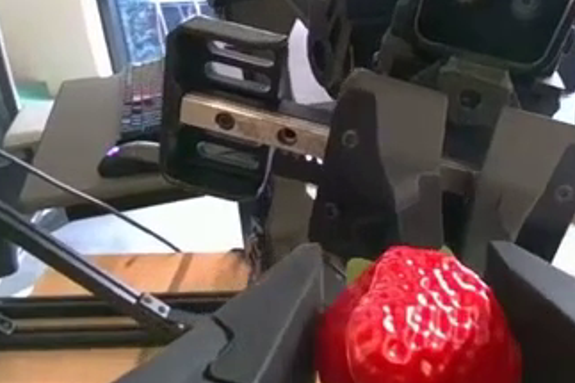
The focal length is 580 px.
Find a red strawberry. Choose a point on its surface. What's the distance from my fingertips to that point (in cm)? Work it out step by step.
Where the fingertips would meet: at (415, 261), depth ≈ 10.9 cm
Red strawberry: at (415, 351), depth ≈ 7.7 cm
Forward = object depth − fingertip depth = 7.7 − 10.9 = -3.2 cm
Right of the fingertips ≈ -0.3 cm
Down from the fingertips ≈ 0.7 cm
Distance = √(forward² + right² + down²) = √((-3.2)² + (-0.3)² + 0.7²) = 3.3 cm
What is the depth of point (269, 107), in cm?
18.5
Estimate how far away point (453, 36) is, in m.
0.18
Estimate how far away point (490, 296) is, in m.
0.09
